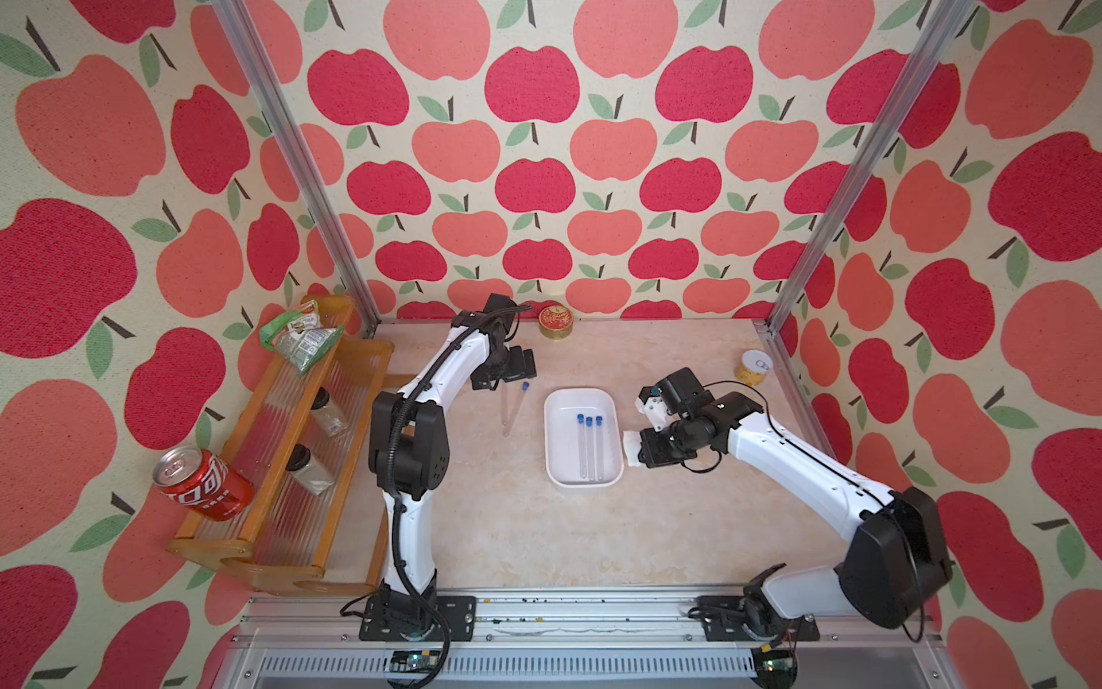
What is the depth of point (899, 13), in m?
0.719
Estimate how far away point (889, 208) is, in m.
0.849
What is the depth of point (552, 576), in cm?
80.2
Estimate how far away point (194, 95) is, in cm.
63.7
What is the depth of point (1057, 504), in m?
0.562
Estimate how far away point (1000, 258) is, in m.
0.633
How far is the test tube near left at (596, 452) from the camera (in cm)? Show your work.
Opposite edges: (596, 426), (596, 478)
Physical size ≈ 12.2 cm
Size in pixels = 478 − 426 = 52 px
Focal length ≈ 420 px
Depth = focal length × physical size ÷ size in pixels = 420 × 12.2 ÷ 52 = 98.5 cm
